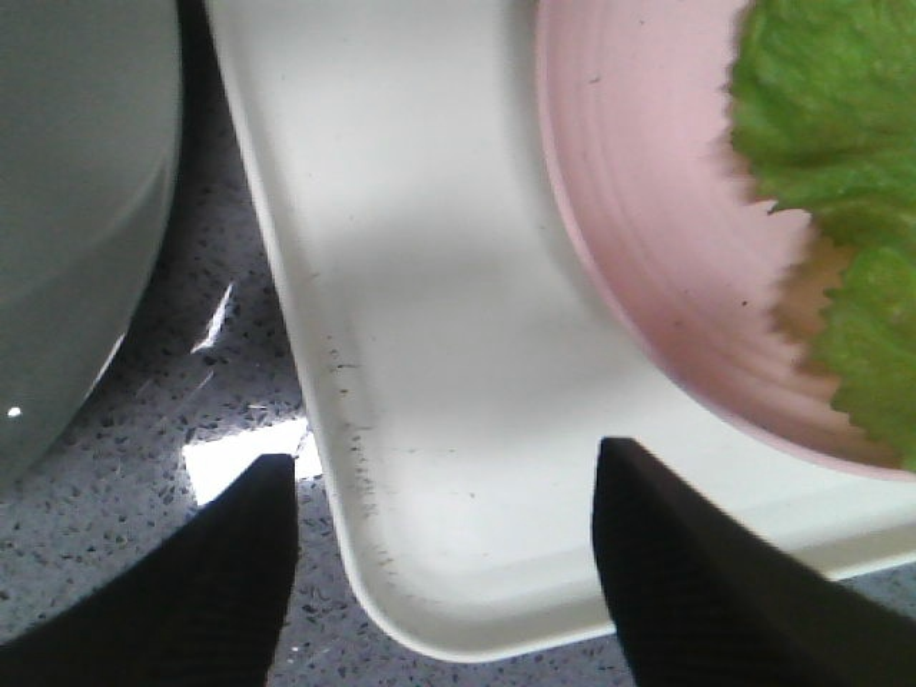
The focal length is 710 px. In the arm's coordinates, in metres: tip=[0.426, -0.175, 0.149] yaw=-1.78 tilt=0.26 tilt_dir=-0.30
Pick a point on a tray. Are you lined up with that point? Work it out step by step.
Tray: pixel (468, 368)
Where the gripper would land: (431, 397)
Error right in the picture ≈ 0.011 m
Error up in the picture ≈ 0.007 m
Picture right, in the arm's axes = (cos(yaw), sin(yaw)) = (cos(-1.78), sin(-1.78)) = (-0.208, -0.978)
Picture up, in the arm's axes = (-sin(yaw), cos(yaw)) = (0.978, -0.208)
Move = error right · picture right + error up · picture up = 0.011 · (-0.208, -0.978) + 0.007 · (0.978, -0.208) = (0.005, -0.012) m
Target = tip + move = (0.426, -0.175) + (0.005, -0.012) = (0.431, -0.187) m
Length of the move = √(0.005² + (-0.012)²) = 0.013 m
Lined up (within 0.02 m)? 0.013 < 0.02, so yes
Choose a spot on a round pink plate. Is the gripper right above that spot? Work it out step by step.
Round pink plate: pixel (717, 279)
Where the gripper would land: (431, 397)
Error right in the picture ≈ 0.077 m
Error up in the picture ≈ 0.031 m
Picture right, in the arm's axes = (cos(yaw), sin(yaw)) = (cos(-1.78), sin(-1.78)) = (-0.208, -0.978)
Picture up, in the arm's axes = (-sin(yaw), cos(yaw)) = (0.978, -0.208)
Move = error right · picture right + error up · picture up = 0.077 · (-0.208, -0.978) + 0.031 · (0.978, -0.208) = (0.014, -0.082) m
Target = tip + move = (0.426, -0.175) + (0.014, -0.082) = (0.440, -0.257) m
Length of the move = √(0.014² + (-0.082)²) = 0.083 m
Lined up (within 0.02 m)? 0.083 ≥ 0.02, so no
